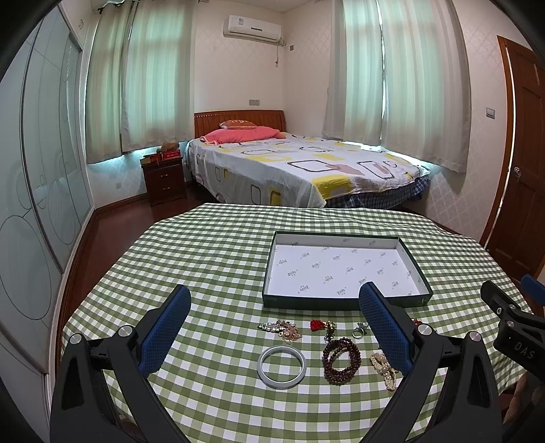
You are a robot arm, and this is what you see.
I want to know how far the point at (211, 141) is from the camera. Tell me briefly.
Answer: The depth is 2.04 m.
I want to know how far the red tassel charm seen at (320, 325) is from the camera. Tell me briefly.
Answer: The depth is 0.31 m.
I want to know how far the point at (250, 303) is from the camera. Tell me briefly.
Answer: The depth is 0.36 m.
I want to know how far the point at (391, 178) is from the camera. Tell me briefly.
Answer: The depth is 1.17 m.
I want to know how far the point at (369, 98) is from the camera. Tell me briefly.
Answer: The depth is 1.64 m.
I want to know how far the point at (265, 144) is from the camera. Tell me briefly.
Answer: The depth is 1.86 m.
Can you measure the point at (195, 60) to the red tassel charm seen at (320, 325)? Tell me briefly.
Answer: 2.96 m
Give me the depth of the point at (373, 63). Tell me briefly.
Answer: It's 1.41 m away.
